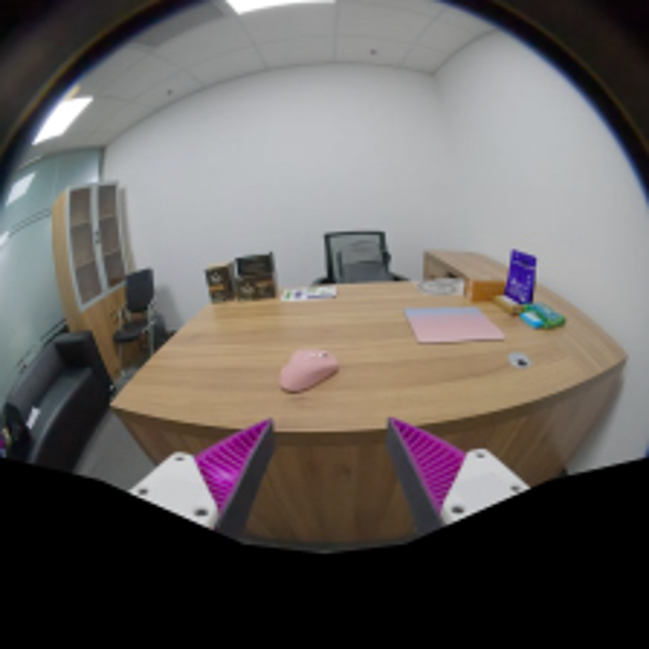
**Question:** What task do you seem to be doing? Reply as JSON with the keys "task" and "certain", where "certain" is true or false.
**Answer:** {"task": "possibly moving the computer mouse onto the mouse mat", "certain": false}

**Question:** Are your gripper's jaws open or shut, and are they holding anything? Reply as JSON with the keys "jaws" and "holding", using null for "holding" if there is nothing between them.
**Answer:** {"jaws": "open", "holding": null}

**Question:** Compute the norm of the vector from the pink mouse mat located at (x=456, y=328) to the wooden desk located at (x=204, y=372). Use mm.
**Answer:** around 632 mm

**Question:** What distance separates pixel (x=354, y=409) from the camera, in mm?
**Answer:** around 396 mm

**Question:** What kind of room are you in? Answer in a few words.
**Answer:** An office

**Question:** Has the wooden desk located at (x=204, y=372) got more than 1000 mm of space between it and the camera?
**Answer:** no

